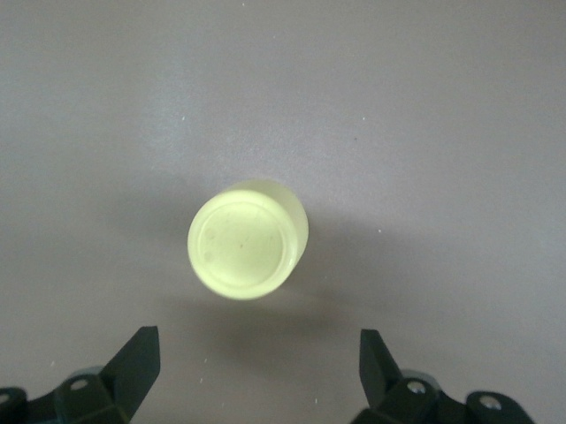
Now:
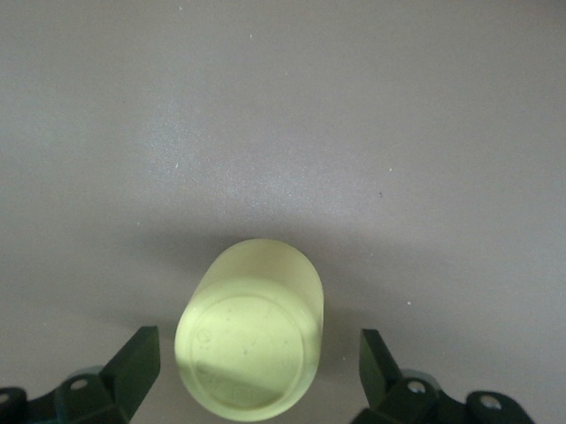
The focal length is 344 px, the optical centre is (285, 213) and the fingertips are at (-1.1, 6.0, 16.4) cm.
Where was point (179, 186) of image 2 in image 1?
[186, 136]
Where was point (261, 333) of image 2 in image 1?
[252, 231]
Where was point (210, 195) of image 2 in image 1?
[212, 144]
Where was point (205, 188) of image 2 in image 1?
[208, 137]
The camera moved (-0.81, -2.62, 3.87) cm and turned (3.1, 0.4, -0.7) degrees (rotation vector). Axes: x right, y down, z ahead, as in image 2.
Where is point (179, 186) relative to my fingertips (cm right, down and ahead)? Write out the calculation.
Match in image 1: (186, 136)
Lens distortion: small
Without the rotation = (186, 136) rotated by (-3.1, -0.4, 0.7) degrees = (185, 154)
Shift in y = 154 - 186 = -32 px
Pixels from centre = 154 - 213 = -59 px
Depth = (focal length · move down - pixels from centre · move ahead) / shift = (344 · (-2.62) - (-59) · 3.87) / (-32) = (-901.28 - (-228.33)) / (-32) = -672.95 / (-32) = 21.0 cm
Right of the camera = (x - centre x) · depth / focal length = (179 - 285) · 21.0 / 344 = -6.5 cm
Down from the camera = (y - centre y) · depth / focal length = (186 - 213) · 21.0 / 344 = -1.6 cm
Offset = (right, down, depth) - fingertips = (-6.5, -1.6, 21.0) - (-1.1, 6.0, 16.4) = (-5.4, -7.6, 4.6) cm
Would closing now pinch that exact spot? no
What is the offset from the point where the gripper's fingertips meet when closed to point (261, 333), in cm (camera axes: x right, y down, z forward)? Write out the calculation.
Match in image 1: (252, 231)
Lens distortion: small
Without the rotation = (252, 231) rotated by (-3.1, -0.4, 0.7) degrees = (249, 249)
Shift in y = 249 - 333 = -84 px
Pixels from centre = 249 - 213 = 36 px
Depth = (focal length · move down - pixels from centre · move ahead) / shift = (344 · (-2.62) - 36 · 3.87) / (-84) = (-901.28 - 139.32) / (-84) = -1040.6 / (-84) = 12.4 cm
Right of the camera = (x - centre x) · depth / focal length = (261 - 285) · 12.4 / 344 = -0.9 cm
Down from the camera = (y - centre y) · depth / focal length = (333 - 213) · 12.4 / 344 = 4.3 cm
Offset = (right, down, depth) - fingertips = (-0.9, 4.3, 12.4) - (-1.1, 6.0, 16.4) = (0.2, -1.7, -4.0) cm
Would closing now pinch that exact spot? no
